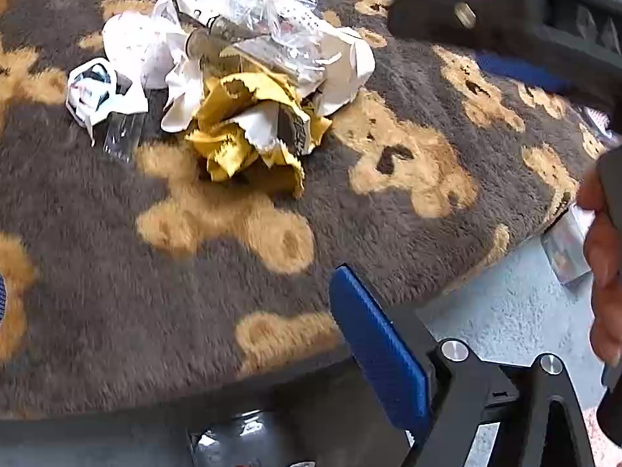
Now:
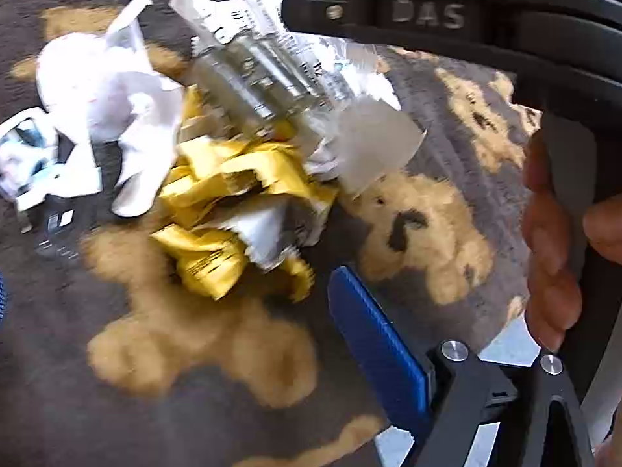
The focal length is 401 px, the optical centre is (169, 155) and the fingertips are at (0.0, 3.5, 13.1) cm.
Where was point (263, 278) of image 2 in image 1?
[268, 175]
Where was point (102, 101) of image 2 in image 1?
[150, 60]
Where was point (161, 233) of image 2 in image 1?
[189, 136]
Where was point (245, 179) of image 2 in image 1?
[237, 85]
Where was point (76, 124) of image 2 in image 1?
[132, 71]
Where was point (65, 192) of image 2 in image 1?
[124, 111]
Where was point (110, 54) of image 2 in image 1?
[155, 23]
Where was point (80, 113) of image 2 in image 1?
[134, 66]
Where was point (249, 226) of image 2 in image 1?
[248, 121]
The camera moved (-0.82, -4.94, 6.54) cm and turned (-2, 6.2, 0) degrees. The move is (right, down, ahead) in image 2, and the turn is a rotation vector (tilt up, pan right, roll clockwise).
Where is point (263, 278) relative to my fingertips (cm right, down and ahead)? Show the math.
In image 1: (268, 175)
Lens distortion: small
With the camera's turn undone = (268, 175) rotated by (2, -6.2, 0) degrees = (223, 161)
Disparity in y = 161 − 278 = -117 px
Pixels from centre = 161 − 155 = 6 px
Depth = (focal length × move down − pixels from centre × move ahead) ÷ disparity = (401 × (-4.94) − 6 × 6.54) ÷ (-117) = (-1980.94 − 39.24) ÷ (-117) = -2020.18 ÷ (-117) = 17.3 cm
Right of the camera ≈ 4.3 cm
Down from the camera ≈ 5.6 cm
Offset = (right, down, depth) − fingertips = (4.3, 5.6, 17.3) − (0.0, 3.5, 13.1) = (4.3, 2.1, 4.2) cm
Would the fingertips close on that exact spot? no
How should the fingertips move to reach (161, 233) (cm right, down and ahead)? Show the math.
In image 1: (189, 136)
Lens distortion: small
With the camera's turn undone = (189, 136) rotated by (2, -6.2, 0) degrees = (146, 122)
Disparity in y = 122 − 233 = -111 px
Pixels from centre = 122 − 155 = -33 px
Depth = (focal length × move down − pixels from centre × move ahead) ÷ disparity = (401 × (-4.94) − (-33) × 6.54) ÷ (-111) = (-1980.94 − (-215.82)) ÷ (-111) = -1765.12 ÷ (-111) = 15.9 cm
Right of the camera = (x − centre x) × depth ÷ focal length = (161 − 169) × 15.9 ÷ 401 = -0.3 cm
Down from the camera = (y − centre y) × depth ÷ focal length = (233 − 155) × 15.9 ÷ 401 = 3.1 cm
Offset = (right, down, depth) − fingertips = (-0.3, 3.1, 15.9) − (0.0, 3.5, 13.1) = (-0.3, -0.4, 2.8) cm
Would the fingertips close on that exact spot? no
